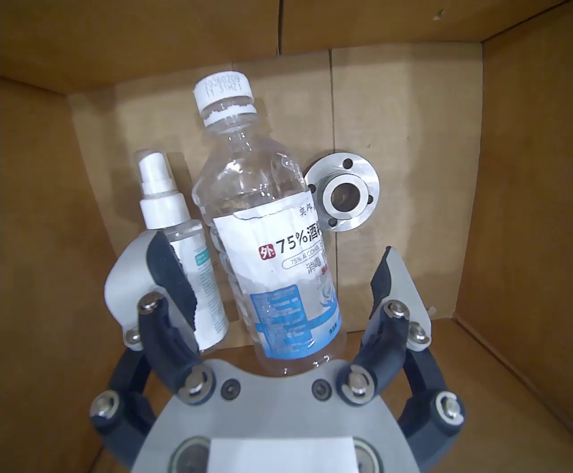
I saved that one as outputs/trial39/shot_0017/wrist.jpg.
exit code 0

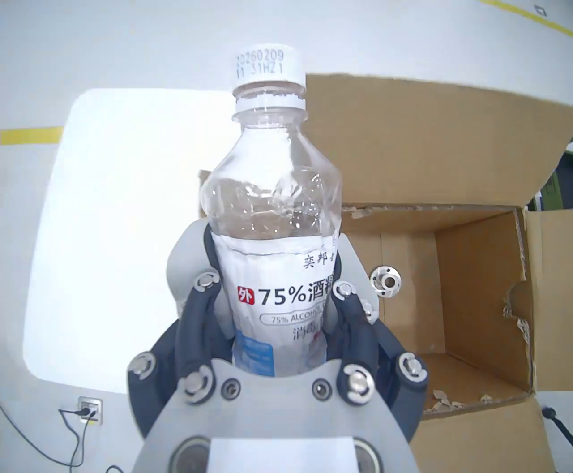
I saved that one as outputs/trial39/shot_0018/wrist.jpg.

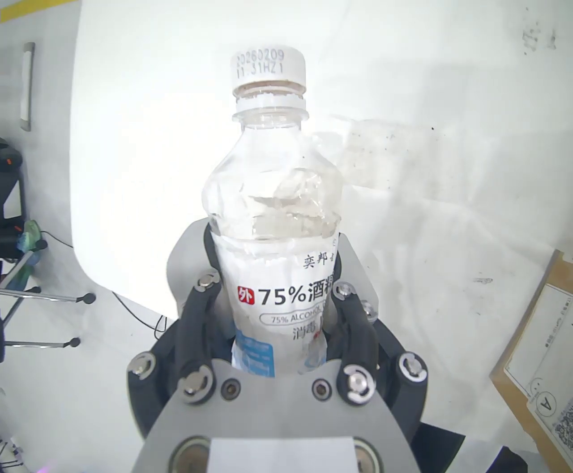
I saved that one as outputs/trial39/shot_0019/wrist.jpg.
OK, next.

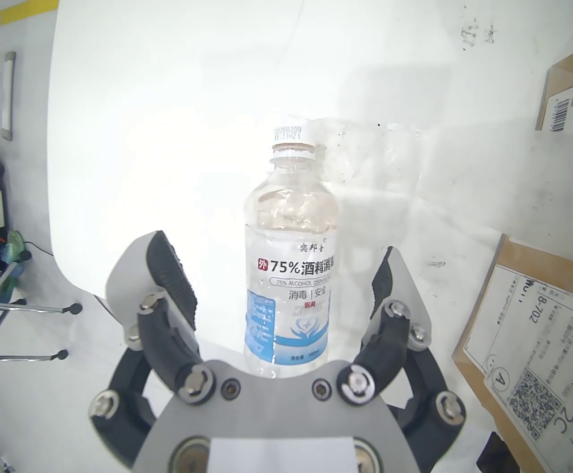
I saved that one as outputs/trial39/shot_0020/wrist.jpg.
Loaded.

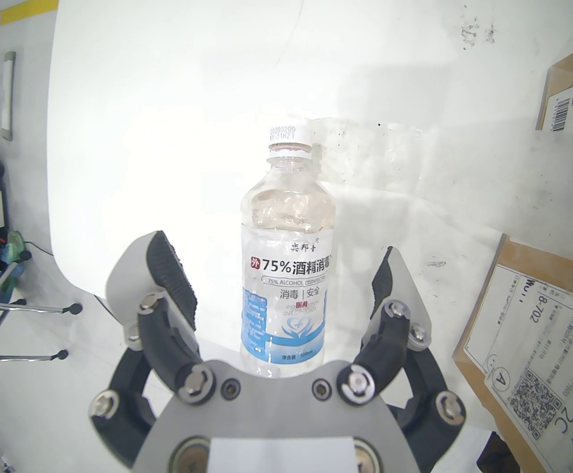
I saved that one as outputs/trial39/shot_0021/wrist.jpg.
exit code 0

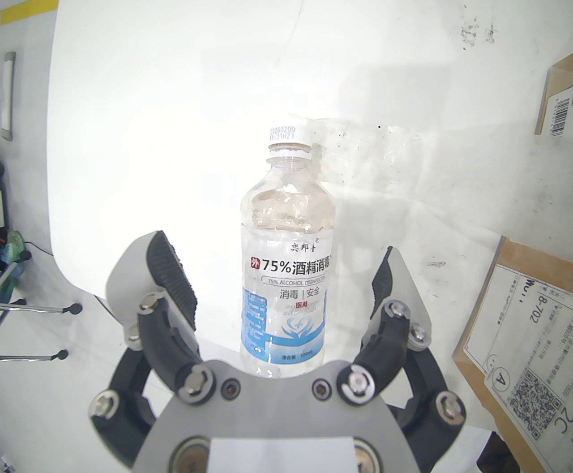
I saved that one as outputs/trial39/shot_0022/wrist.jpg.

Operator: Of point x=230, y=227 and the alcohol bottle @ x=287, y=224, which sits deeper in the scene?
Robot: point x=230, y=227
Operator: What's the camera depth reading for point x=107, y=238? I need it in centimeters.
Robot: 23.8
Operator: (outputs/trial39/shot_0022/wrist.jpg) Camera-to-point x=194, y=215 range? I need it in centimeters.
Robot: 20.4
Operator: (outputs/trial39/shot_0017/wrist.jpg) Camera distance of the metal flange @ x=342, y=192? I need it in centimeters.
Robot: 17.7
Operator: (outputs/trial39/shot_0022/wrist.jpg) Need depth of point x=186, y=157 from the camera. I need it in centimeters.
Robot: 19.3
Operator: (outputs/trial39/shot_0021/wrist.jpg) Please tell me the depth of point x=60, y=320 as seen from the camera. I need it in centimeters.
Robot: 124.2
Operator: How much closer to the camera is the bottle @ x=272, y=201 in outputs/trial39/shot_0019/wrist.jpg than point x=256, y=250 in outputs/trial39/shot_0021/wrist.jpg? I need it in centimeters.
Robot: 5.0
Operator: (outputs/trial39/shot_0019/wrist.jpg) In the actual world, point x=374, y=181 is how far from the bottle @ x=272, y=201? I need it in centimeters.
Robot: 10.9
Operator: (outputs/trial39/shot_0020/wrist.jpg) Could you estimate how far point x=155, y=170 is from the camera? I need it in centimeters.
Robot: 20.5
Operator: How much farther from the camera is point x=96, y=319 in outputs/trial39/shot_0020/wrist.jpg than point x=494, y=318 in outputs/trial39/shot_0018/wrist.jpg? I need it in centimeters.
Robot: 88.4
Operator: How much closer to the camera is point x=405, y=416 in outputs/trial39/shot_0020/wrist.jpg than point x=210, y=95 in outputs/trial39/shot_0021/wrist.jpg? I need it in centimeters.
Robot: 11.2
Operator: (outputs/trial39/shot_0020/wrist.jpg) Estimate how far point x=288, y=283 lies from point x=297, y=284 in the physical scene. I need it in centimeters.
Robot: 0.5
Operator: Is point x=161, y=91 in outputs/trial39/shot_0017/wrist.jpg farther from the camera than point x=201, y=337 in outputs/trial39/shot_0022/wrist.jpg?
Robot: No.
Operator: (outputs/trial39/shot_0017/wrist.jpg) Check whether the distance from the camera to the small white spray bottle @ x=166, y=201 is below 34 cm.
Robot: Yes.
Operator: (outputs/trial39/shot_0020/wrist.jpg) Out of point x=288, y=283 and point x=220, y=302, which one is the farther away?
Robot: point x=220, y=302
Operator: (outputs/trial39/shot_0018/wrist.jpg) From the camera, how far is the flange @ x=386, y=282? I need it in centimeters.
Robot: 38.3
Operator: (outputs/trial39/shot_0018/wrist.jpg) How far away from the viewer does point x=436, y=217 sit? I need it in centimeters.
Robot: 29.2
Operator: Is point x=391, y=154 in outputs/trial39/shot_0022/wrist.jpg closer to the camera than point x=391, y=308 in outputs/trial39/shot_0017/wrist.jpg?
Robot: No.
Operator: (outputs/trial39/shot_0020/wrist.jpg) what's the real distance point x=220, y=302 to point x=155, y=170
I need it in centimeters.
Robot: 14.5
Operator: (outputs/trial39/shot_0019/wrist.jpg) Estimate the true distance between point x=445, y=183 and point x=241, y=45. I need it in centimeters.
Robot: 18.5
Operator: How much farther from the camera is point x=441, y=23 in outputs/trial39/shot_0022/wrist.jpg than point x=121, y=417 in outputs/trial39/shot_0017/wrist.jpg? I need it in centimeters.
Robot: 6.9
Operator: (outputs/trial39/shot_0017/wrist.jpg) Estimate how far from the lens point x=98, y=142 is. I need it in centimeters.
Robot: 17.4
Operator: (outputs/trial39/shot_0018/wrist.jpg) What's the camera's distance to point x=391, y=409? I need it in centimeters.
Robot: 6.3
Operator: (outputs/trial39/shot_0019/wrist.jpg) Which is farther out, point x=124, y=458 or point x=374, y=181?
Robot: point x=124, y=458
